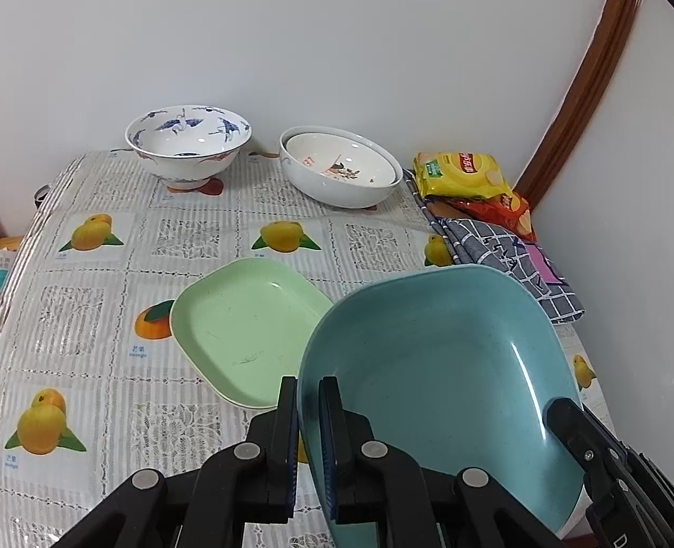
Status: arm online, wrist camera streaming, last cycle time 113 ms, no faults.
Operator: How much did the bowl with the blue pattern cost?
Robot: I can't tell its price from the photo.
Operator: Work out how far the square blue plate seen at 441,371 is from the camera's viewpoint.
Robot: About 148 millimeters.
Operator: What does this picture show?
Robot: Black gripper jaws are at a teal plate over a table with a fruit-and-newsprint cover, where a pale green plate, white patterned bowls, snack packets and a checked cloth also sit.
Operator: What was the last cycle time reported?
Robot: 113 ms
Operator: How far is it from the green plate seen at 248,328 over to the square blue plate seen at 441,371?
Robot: About 200 millimeters.
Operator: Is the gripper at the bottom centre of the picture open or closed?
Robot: It is mostly closed, with only a narrow gap between its jaws.
